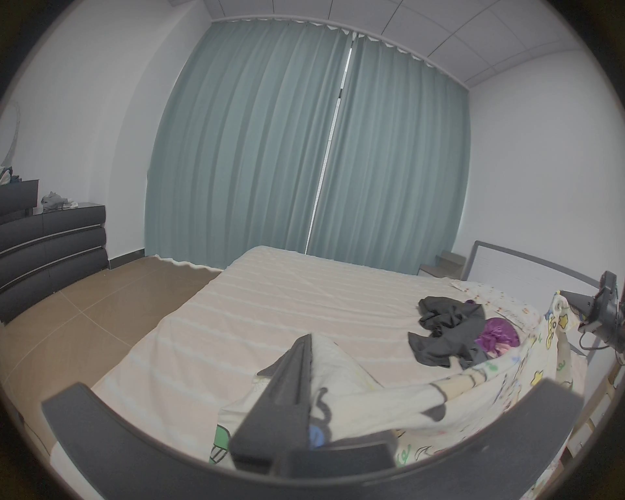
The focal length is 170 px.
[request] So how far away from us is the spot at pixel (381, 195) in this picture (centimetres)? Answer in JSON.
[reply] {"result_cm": 140.9}
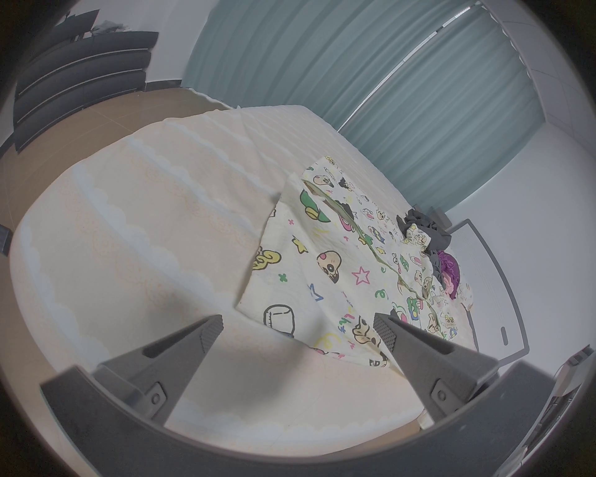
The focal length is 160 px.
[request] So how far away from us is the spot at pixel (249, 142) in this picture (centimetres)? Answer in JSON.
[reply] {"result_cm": 25.1}
